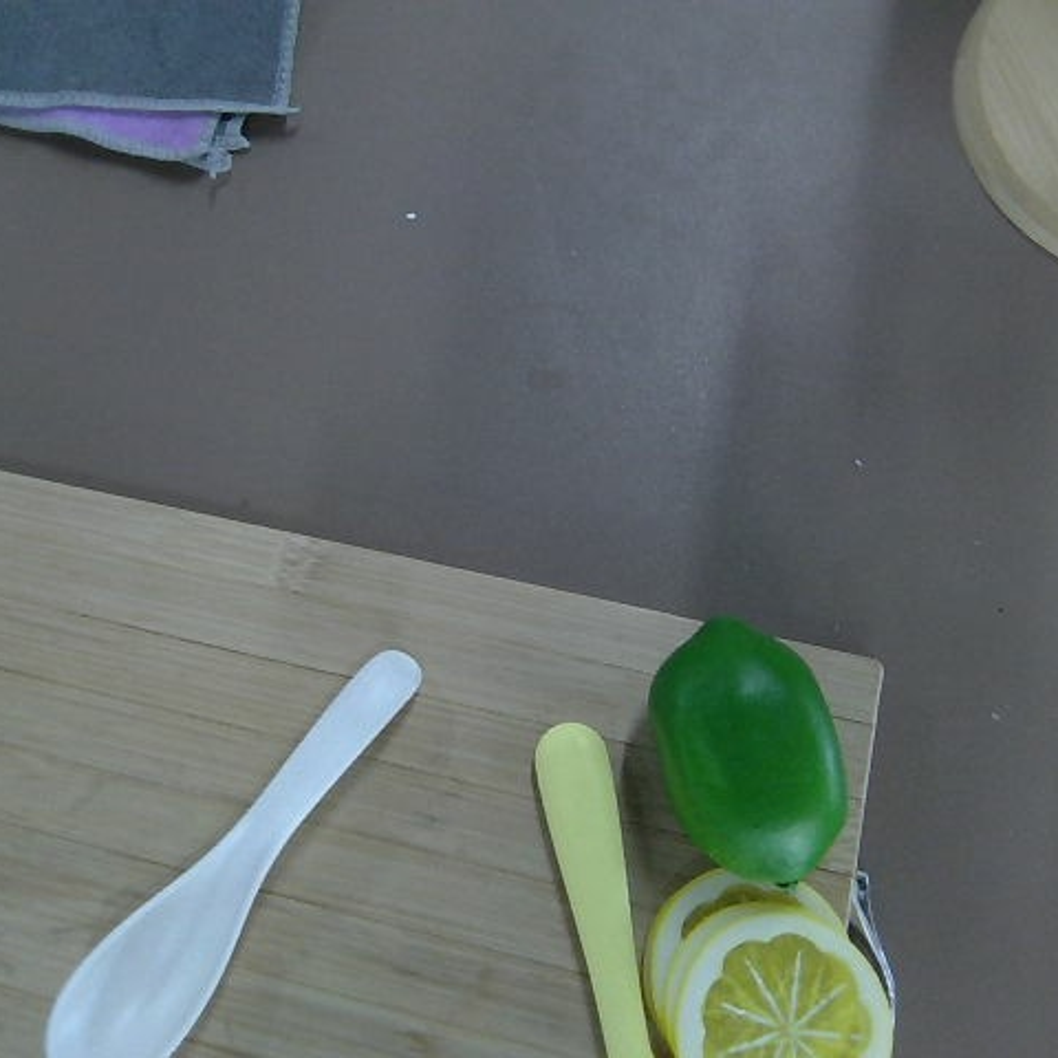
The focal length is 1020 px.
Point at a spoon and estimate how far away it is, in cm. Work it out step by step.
Location: (571, 754)
Edges: (569, 897), (626, 886)
Apparent span = sqrt((626 - 569)^2 + (897 - 886)^2) = 58 px
Physical span: about 1.7 cm
Distance = focal length * physical span / apparent span = 1020 * 1.7 / 58 = 29.9 cm
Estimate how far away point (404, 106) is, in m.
0.391
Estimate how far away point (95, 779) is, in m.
0.320
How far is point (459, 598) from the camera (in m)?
0.327
